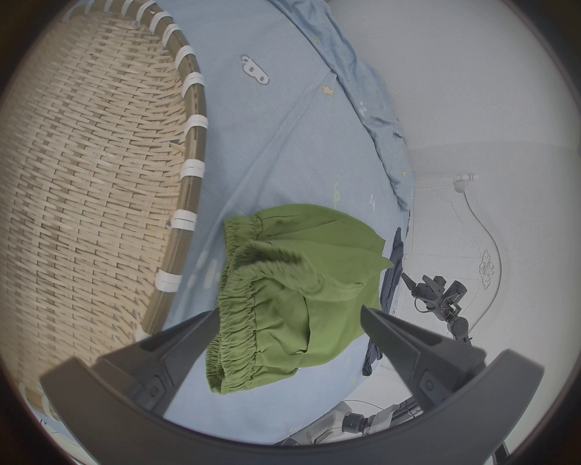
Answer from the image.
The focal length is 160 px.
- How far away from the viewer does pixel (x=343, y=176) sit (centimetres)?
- 29.1 cm.
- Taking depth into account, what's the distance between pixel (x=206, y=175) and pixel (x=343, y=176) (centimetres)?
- approx 25.3 cm
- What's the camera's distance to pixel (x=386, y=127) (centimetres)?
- It's 42.3 cm away.
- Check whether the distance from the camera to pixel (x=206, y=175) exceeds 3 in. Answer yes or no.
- Yes
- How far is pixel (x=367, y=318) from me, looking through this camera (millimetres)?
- 86 mm, roughly.
